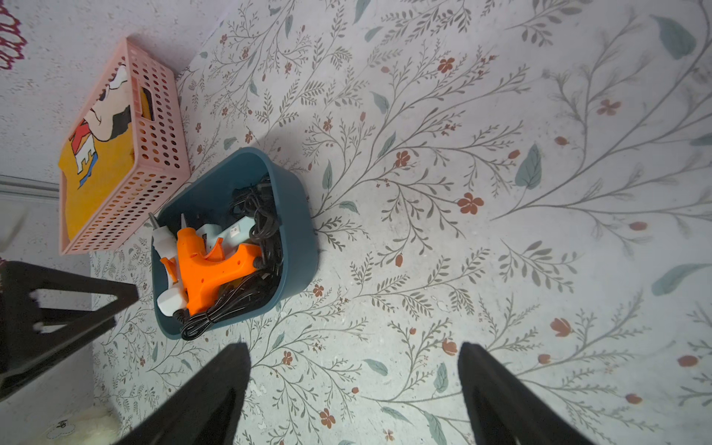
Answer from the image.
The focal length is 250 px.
To line up with the teal storage box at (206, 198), the gripper must shift left.
Along the gripper's pointing direction, the teal storage box lies ahead of the fingertips by 9.8 in.
